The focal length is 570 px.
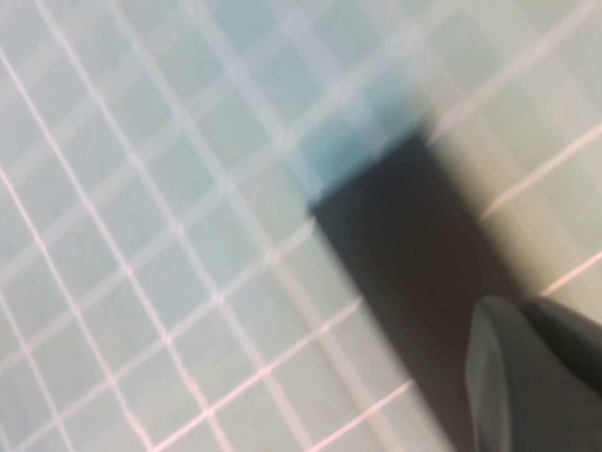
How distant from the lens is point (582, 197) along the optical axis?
307mm

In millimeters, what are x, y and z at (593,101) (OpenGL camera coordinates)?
(157, 73, -307)

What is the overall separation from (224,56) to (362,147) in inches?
4.27

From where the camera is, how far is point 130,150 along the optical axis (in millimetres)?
376

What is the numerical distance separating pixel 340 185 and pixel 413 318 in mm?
89

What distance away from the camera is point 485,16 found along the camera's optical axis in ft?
1.061

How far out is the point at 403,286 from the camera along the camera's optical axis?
305mm

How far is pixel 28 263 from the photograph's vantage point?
385mm

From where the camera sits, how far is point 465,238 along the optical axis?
0.301 meters

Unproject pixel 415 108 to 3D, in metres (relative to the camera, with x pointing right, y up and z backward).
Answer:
(0.067, 0.075, -0.331)

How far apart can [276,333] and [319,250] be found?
0.056 m

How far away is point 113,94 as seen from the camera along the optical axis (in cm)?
38.3

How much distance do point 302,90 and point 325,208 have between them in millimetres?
75

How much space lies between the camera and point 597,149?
1.004 feet
